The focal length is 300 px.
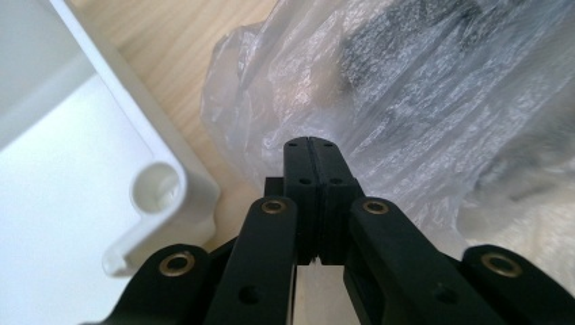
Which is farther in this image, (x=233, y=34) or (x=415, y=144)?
(x=233, y=34)

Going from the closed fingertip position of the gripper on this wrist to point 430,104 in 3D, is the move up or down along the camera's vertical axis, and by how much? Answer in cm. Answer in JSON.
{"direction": "up", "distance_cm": 3.5}

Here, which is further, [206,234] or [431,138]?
[206,234]

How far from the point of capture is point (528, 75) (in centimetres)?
13.3

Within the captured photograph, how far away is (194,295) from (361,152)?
10.6 cm

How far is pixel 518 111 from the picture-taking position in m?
0.128

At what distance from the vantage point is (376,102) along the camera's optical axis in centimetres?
14.3

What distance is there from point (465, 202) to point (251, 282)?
107 millimetres

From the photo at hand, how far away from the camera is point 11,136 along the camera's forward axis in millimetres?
207

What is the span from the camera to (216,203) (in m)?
0.162

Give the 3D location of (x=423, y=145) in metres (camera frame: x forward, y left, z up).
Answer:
(0.133, -0.062, 0.008)

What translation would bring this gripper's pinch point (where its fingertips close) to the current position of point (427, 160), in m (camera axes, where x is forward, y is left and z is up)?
(0.017, -0.053, 0.008)

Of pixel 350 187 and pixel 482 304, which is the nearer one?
pixel 482 304

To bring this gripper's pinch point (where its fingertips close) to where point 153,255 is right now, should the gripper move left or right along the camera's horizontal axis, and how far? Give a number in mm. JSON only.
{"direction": "left", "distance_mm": 38}

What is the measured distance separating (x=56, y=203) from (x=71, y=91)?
8.1 centimetres

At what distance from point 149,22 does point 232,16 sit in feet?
0.214

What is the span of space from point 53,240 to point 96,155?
0.190 ft

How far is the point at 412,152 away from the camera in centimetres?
13.3

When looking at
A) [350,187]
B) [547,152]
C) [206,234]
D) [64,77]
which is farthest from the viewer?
[64,77]

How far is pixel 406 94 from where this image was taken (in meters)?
0.141

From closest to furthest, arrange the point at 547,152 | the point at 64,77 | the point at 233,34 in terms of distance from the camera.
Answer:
1. the point at 547,152
2. the point at 233,34
3. the point at 64,77

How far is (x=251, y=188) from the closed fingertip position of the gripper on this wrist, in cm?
6.1

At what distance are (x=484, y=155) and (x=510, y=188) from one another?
0.055 ft

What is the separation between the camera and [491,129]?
0.422ft

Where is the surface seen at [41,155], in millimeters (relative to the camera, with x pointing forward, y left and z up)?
(200, 168, 5)

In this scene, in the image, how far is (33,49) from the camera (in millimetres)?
195

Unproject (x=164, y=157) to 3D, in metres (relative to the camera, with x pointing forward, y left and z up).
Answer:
(0.090, 0.038, 0.002)
